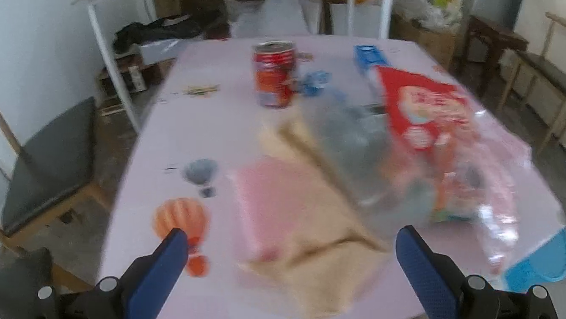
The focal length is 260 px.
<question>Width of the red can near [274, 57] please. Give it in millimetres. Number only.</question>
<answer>58</answer>
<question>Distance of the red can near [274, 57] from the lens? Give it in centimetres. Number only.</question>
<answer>33.6</answer>
